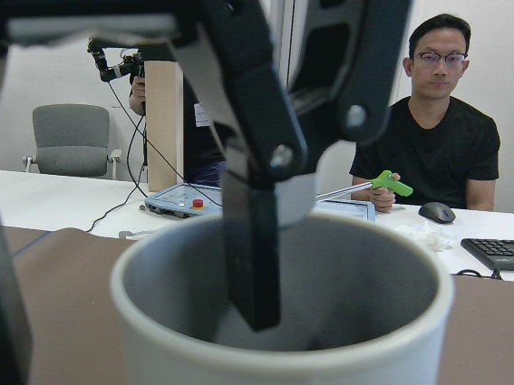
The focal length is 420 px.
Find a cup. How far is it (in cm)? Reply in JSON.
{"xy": [345, 366], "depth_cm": 8.3}
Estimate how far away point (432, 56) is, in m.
1.323
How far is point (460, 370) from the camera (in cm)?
43.5
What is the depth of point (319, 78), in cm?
11.3
